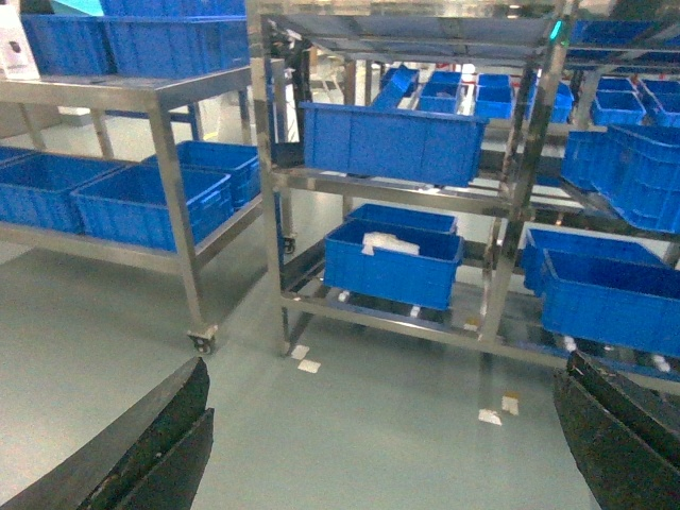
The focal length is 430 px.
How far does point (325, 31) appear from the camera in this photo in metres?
1.126

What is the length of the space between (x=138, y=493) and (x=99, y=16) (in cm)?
164.3

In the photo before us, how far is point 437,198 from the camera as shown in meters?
1.039

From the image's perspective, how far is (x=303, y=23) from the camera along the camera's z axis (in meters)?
1.052

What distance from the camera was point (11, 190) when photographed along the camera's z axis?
145.7 centimetres

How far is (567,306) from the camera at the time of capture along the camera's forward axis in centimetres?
120.9

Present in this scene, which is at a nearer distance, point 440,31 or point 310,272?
point 440,31

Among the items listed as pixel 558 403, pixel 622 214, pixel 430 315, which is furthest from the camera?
pixel 430 315

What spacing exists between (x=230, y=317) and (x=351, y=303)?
536 millimetres

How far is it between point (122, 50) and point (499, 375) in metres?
1.628

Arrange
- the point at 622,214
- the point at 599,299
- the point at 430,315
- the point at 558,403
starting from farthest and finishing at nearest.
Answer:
the point at 430,315 > the point at 599,299 > the point at 622,214 > the point at 558,403

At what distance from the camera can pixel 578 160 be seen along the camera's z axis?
4.327 feet

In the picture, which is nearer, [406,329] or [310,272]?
[406,329]

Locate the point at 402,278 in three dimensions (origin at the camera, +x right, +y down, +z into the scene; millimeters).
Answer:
(159, 40, 1324)

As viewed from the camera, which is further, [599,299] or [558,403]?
[599,299]

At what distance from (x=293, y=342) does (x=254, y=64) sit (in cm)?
95.0

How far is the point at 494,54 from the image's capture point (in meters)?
1.262

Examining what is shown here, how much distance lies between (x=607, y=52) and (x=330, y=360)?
1.216 metres

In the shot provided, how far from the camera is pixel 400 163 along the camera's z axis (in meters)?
1.098

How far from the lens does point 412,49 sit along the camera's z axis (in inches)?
50.85

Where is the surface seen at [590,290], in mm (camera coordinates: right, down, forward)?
(654, 68, 1169)

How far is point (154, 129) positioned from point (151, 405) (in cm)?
118.9

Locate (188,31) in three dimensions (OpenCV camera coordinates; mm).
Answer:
(-476, -693, 1259)
